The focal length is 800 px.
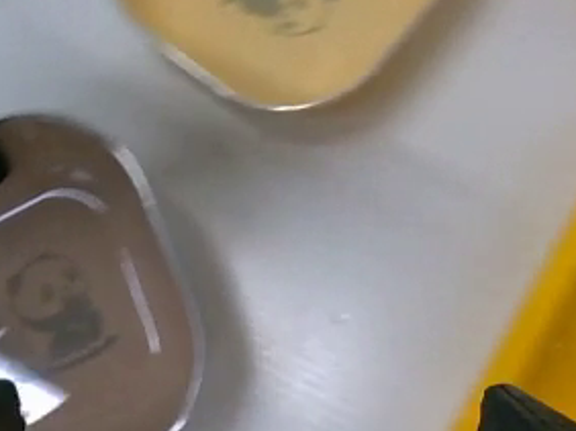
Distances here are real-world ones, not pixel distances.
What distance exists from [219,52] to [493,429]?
0.282 meters

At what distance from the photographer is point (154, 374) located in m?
0.333

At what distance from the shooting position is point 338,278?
1.149 ft

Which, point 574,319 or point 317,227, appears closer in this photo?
point 574,319

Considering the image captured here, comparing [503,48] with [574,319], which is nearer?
[574,319]

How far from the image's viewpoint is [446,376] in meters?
0.332

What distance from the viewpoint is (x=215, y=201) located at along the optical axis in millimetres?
368

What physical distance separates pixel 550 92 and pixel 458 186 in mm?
58

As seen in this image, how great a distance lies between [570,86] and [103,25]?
8.73 inches

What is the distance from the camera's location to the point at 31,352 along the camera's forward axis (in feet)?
1.129

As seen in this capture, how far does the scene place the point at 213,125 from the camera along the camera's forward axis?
0.379 m

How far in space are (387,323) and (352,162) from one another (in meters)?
0.074

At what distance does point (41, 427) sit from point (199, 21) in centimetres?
20.2

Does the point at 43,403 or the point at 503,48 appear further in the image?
the point at 503,48

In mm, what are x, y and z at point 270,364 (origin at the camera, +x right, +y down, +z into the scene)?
(-8, 65, 344)

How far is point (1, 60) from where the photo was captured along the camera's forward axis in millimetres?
405

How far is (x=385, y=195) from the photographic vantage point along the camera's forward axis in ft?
1.172

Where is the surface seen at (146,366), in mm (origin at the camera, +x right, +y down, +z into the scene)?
(-60, 64, 335)

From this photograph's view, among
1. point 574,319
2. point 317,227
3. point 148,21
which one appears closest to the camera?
point 574,319

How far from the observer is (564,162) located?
0.350 m

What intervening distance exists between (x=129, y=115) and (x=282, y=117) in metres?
0.074

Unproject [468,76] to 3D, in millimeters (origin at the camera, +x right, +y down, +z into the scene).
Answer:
(81, -61, 367)

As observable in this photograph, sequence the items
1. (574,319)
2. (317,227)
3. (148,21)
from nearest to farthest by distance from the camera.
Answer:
(574,319), (317,227), (148,21)
